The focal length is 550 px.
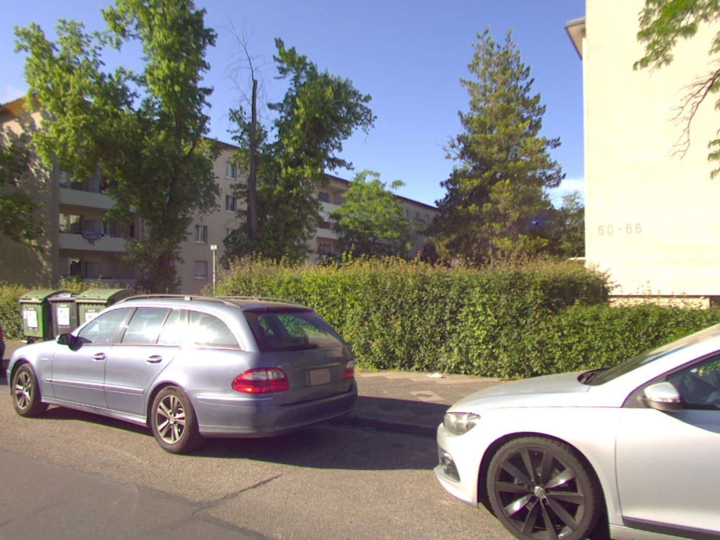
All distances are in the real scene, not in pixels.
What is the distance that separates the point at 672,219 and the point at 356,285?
1118 cm

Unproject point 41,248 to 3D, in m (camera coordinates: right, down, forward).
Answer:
(-19.61, -1.28, 33.10)

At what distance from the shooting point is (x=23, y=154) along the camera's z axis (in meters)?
31.3

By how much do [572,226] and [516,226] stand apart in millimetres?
4196

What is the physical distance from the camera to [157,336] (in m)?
5.42

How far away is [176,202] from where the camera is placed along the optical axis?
29037 millimetres

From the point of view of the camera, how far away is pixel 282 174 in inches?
1083

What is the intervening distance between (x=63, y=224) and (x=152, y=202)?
10191mm

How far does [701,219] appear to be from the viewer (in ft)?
51.6

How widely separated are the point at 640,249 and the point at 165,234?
22.3 m

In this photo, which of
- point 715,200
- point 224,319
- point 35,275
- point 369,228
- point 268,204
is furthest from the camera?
point 369,228

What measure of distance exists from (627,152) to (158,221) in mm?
22430

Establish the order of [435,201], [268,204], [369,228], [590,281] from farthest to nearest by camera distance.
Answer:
[369,228] → [435,201] → [268,204] → [590,281]

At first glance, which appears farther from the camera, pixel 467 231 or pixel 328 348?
pixel 467 231

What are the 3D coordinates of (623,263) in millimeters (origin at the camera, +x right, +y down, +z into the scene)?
(7875, -179, 16695)

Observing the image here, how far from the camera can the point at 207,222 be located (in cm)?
4351

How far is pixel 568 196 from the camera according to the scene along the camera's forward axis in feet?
107

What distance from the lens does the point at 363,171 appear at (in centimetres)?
3965

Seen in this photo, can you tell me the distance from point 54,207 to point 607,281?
105 feet

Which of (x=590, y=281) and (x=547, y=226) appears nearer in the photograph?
(x=590, y=281)

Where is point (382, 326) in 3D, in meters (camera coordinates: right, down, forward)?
(0.38, 0.93, 9.31)

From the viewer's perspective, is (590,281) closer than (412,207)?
Yes

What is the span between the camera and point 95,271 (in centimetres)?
3555
